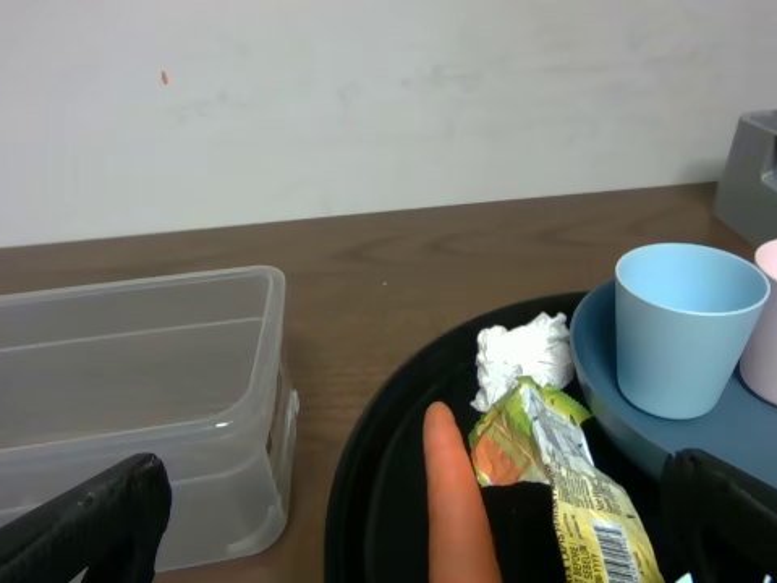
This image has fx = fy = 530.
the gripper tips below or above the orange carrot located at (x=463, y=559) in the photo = above
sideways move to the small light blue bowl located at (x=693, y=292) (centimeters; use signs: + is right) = 16
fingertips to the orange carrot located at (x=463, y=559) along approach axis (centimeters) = 8
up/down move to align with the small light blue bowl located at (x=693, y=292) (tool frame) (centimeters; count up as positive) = -7
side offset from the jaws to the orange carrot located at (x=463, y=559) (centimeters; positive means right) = 2
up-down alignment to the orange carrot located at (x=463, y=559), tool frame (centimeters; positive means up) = -13
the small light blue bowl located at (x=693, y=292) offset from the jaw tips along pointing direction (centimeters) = 21
